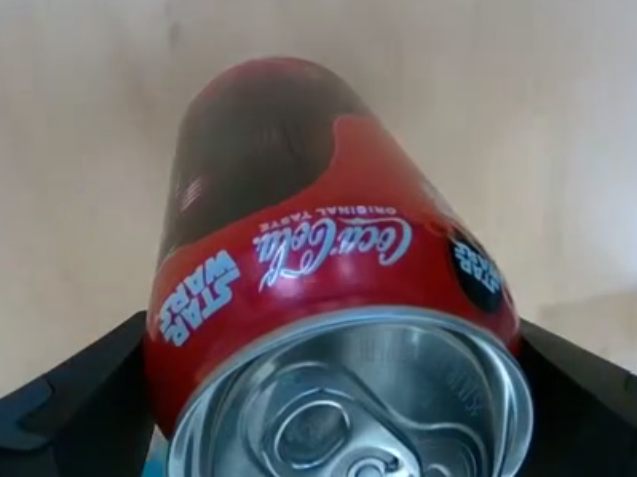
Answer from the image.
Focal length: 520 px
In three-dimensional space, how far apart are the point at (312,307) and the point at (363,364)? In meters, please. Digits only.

0.013

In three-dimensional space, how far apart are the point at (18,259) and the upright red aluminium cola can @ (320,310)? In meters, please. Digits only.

0.164

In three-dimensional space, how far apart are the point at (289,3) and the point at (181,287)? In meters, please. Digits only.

0.123

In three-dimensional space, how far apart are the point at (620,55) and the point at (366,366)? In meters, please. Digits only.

0.179

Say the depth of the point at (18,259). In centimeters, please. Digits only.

18.6

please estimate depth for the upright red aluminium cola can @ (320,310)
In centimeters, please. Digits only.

7.0

